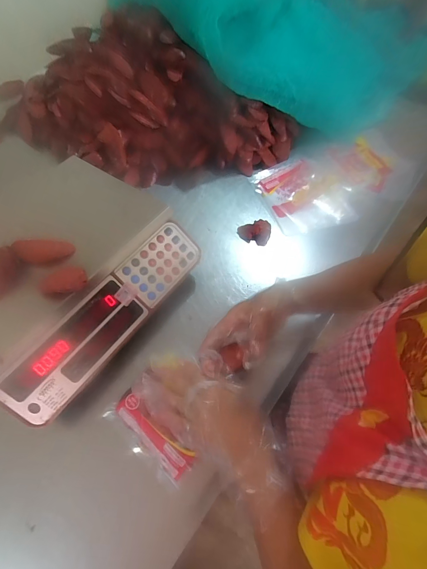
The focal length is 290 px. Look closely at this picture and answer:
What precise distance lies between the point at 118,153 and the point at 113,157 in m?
0.014

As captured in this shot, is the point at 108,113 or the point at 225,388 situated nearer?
the point at 225,388

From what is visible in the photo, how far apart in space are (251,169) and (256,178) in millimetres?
48

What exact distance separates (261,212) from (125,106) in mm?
353

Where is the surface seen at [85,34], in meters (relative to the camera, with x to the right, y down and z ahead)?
(-0.269, -0.526, 0.612)

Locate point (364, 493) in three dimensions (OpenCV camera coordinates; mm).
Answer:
(101, 139, 193)

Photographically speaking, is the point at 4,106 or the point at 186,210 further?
the point at 4,106

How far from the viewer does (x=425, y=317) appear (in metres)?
0.232

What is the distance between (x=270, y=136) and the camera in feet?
2.312

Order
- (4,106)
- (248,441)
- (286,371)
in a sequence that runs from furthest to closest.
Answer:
(4,106) > (286,371) > (248,441)

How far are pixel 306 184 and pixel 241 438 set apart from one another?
0.562m

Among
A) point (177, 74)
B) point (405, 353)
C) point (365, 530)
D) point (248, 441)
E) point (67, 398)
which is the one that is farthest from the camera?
point (177, 74)

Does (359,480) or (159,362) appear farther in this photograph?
(159,362)

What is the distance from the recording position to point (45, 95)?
0.672 metres

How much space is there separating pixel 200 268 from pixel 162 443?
298 millimetres

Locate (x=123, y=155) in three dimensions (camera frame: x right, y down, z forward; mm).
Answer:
(-195, -280, 633)

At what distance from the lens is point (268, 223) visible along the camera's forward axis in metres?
0.595

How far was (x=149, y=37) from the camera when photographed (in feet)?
1.851

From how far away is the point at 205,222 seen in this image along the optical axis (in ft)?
2.007

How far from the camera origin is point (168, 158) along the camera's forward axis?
65.5 centimetres

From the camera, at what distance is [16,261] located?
41.0 centimetres

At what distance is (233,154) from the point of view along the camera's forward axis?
677mm

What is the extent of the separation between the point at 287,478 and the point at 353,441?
4.27 inches
